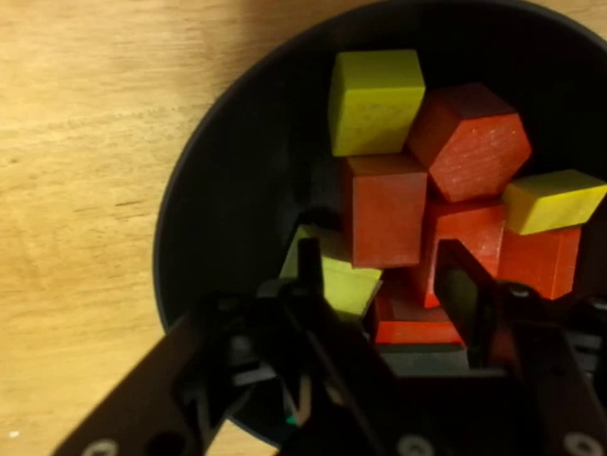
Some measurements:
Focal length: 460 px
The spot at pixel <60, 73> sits eighteen centimetres from the camera.
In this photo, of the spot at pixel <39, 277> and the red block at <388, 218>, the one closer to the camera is the red block at <388, 218>.
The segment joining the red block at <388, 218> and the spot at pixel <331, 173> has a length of four centimetres.
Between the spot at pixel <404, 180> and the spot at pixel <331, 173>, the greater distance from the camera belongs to the spot at pixel <331, 173>.
